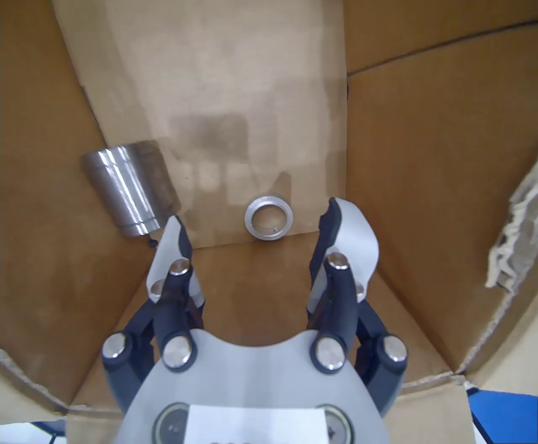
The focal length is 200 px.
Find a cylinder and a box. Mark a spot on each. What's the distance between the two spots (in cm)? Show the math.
Cylinder: pixel (129, 178), depth ≈ 14.7 cm
Box: pixel (439, 107), depth ≈ 8.2 cm
Offset across the image ≈ 17.9 cm
Depth offset = 14.7 − 8.2 = 6.5 cm
Straight-line distance = √(offset across the image² + depth offset²) = √(17.9² + 6.5²) = 19.0 cm
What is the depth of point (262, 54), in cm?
15.1
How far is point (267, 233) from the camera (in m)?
0.213
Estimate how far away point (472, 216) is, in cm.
7.7
